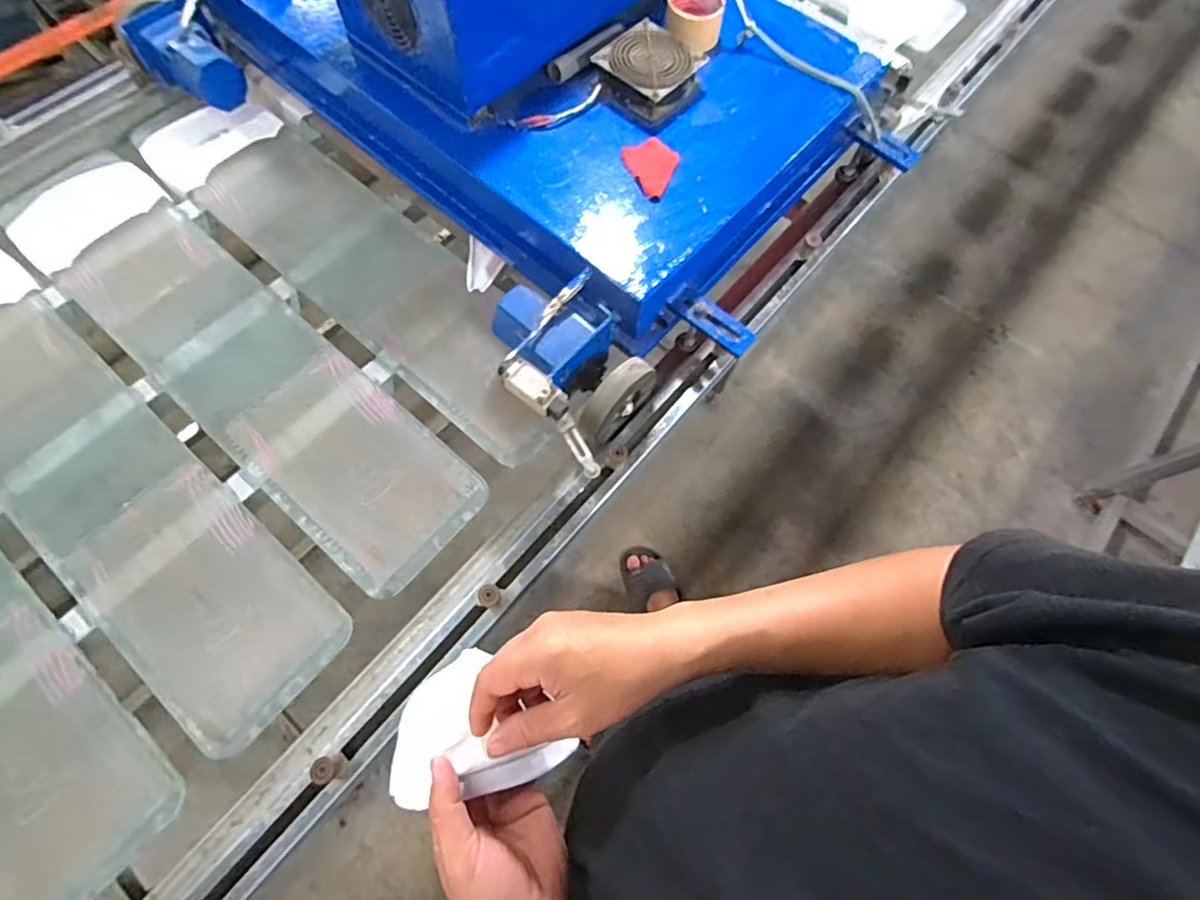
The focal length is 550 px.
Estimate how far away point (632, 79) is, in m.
0.752
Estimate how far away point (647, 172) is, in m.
0.730
